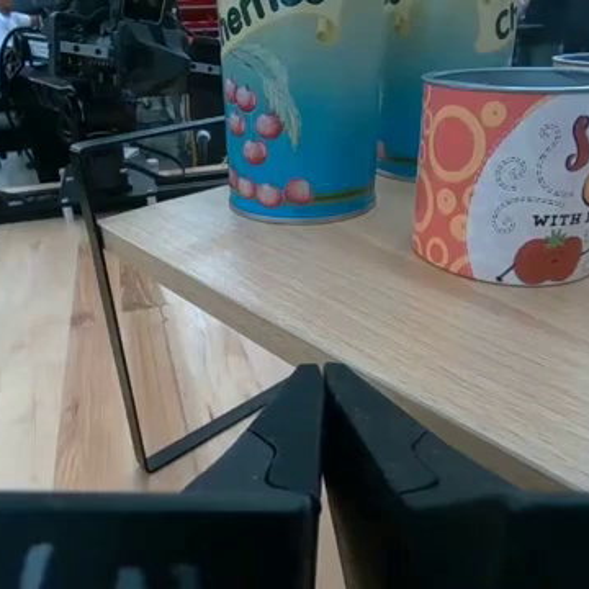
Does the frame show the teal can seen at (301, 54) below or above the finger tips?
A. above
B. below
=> A
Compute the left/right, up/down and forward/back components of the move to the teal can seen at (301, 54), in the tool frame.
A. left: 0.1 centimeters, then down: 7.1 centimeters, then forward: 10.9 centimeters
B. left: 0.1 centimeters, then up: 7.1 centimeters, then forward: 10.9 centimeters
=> B
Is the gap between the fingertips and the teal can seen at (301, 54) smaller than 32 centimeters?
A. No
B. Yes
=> B
